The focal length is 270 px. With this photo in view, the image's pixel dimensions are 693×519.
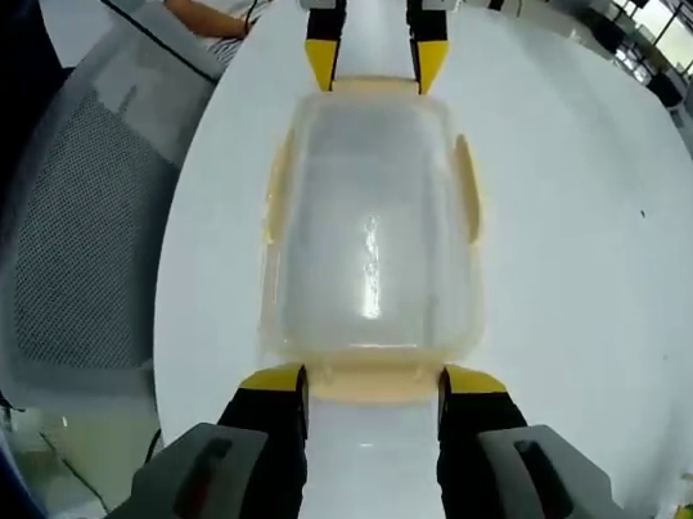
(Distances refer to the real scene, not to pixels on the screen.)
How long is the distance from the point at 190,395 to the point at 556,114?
51.4cm

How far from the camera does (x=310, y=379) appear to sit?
0.113 m

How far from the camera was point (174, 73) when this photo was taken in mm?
233

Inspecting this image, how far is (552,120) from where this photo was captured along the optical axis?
0.238 meters

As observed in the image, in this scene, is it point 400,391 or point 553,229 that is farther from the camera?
point 553,229

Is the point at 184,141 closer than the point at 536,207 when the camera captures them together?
No

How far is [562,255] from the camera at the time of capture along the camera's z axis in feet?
0.645

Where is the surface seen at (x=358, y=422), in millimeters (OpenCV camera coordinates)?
(6, 121, 176)

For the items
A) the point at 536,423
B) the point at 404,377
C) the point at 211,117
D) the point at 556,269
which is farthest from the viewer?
the point at 211,117

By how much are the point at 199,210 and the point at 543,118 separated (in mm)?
402

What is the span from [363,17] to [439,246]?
39.9cm

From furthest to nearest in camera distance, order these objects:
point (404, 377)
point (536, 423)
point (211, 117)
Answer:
1. point (211, 117)
2. point (536, 423)
3. point (404, 377)

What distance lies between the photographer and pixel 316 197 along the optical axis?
0.199 m

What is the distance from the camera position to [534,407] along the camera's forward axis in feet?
0.542

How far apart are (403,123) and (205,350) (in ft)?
0.830

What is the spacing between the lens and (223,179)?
234mm

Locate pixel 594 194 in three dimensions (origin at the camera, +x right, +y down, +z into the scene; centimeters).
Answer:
(28.5, -7.2, 21.1)

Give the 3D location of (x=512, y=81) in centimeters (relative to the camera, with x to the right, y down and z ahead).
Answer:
(21.8, -23.9, 25.7)

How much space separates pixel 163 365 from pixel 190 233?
12.5 cm

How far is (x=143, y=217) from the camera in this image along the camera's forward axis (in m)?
0.232

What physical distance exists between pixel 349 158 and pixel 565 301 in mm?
229

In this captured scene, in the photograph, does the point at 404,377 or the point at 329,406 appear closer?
the point at 404,377

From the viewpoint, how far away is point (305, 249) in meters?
0.186
